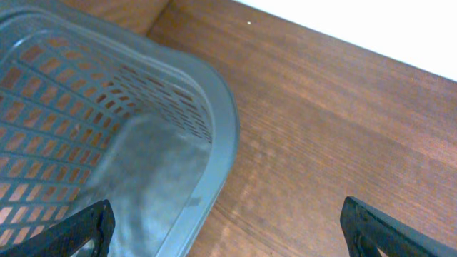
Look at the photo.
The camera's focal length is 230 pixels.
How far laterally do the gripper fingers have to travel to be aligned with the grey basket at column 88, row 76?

Left 20.1 cm

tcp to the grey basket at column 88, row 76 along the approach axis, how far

Roughly 25.5 cm

